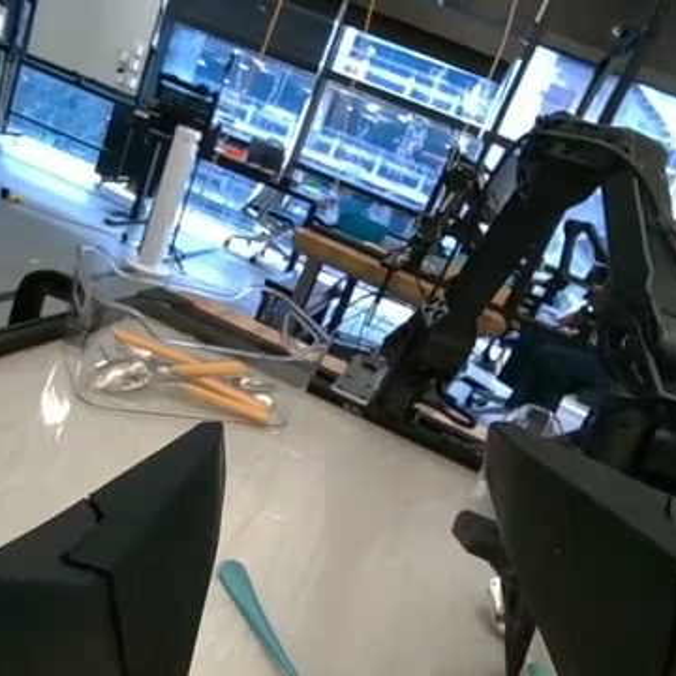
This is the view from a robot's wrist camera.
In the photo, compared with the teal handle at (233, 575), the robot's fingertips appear higher.
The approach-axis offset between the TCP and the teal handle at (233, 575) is 244 millimetres.
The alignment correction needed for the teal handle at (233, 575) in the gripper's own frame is 58 millimetres to the left and 239 millimetres down.
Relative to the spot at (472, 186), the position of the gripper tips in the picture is lower.
